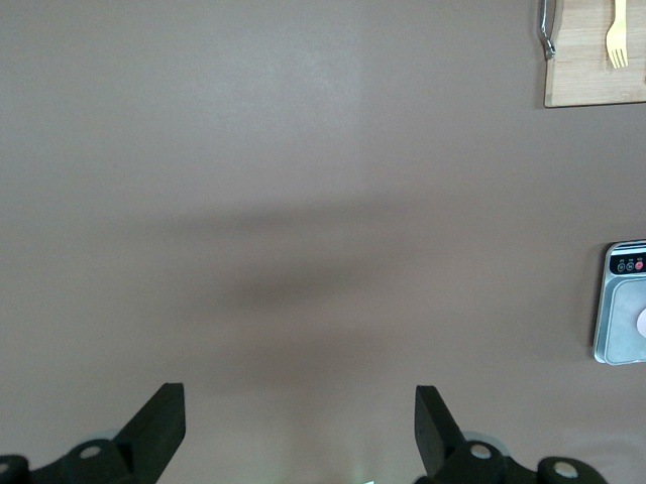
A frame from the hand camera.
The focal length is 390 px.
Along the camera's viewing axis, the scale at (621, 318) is 59.1 cm out.
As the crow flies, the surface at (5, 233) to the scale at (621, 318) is 87.4 cm.
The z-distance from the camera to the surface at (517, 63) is 50.7 cm.
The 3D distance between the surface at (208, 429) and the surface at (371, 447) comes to 26.6 cm.
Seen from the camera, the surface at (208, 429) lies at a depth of 60.3 cm.
